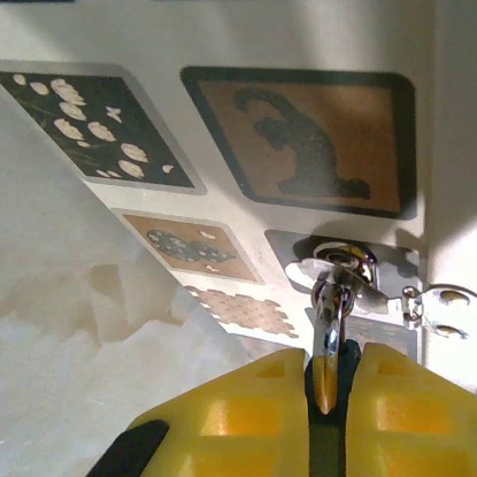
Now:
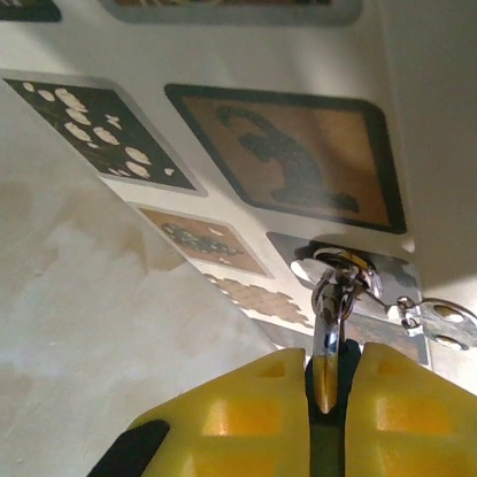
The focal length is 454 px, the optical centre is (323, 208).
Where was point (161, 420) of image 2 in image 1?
on the gripper
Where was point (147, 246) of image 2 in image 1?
[99, 320]
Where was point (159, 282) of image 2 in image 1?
[113, 353]
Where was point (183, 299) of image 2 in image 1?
[140, 364]
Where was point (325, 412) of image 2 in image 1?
on the gripper
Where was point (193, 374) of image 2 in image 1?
hidden
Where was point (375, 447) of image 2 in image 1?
on the gripper
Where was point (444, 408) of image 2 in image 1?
on the gripper
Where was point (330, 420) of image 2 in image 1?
on the gripper
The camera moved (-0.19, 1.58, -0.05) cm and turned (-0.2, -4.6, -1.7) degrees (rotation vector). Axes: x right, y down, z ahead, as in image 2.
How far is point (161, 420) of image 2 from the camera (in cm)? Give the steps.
Match in image 1: it moves with the camera, so can't triangulate
Depth ≈ 6.4 cm
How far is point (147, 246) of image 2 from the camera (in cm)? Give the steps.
Match in image 1: (99, 320)
Lens distortion: small
Without the rotation = (99, 320) rotated by (0.2, 4.6, 1.7) degrees = (140, 308)
Parallax in y = 308 - 246 = 62 px
Pixels from centre = 308 - 208 = 100 px
Depth = (focal length · move down - pixels from centre · move ahead) / parallax = (454 · 1.58 - 100 · (-0.05)) / 62 = (717.32 - (-5)) / 62 = 722.32 / 62 = 11.7 cm
